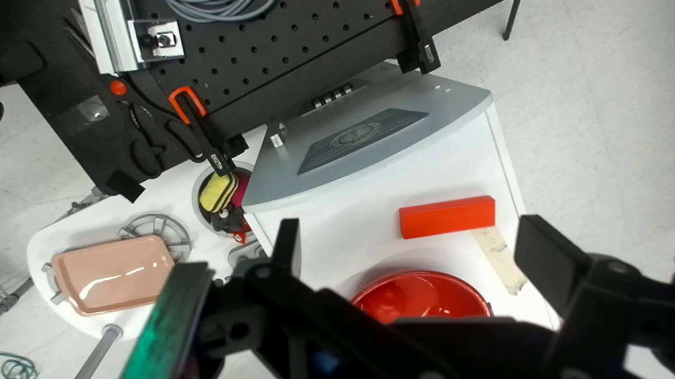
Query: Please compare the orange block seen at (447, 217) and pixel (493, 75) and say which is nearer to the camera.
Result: The orange block seen at (447, 217)
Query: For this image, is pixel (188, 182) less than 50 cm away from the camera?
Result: No
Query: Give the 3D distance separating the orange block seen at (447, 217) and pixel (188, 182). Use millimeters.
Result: 545 mm
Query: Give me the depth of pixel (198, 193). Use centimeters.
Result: 77.2 cm
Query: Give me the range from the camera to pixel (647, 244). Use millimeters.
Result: 1427 mm
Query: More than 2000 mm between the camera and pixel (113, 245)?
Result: No
